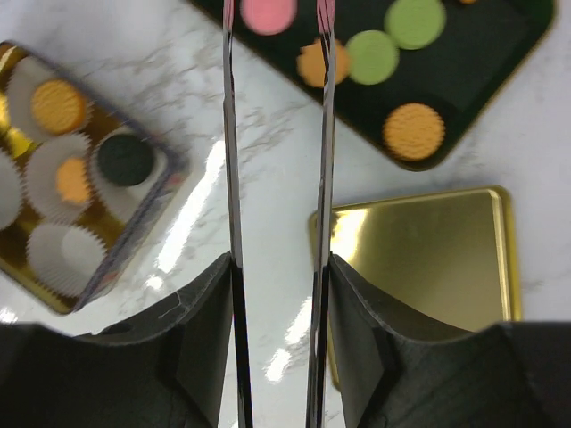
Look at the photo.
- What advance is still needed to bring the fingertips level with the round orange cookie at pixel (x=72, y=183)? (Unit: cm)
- 15 cm
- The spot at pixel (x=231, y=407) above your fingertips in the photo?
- no
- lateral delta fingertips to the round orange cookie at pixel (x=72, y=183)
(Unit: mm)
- left by 190 mm
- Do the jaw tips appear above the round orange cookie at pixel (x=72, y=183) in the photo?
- no
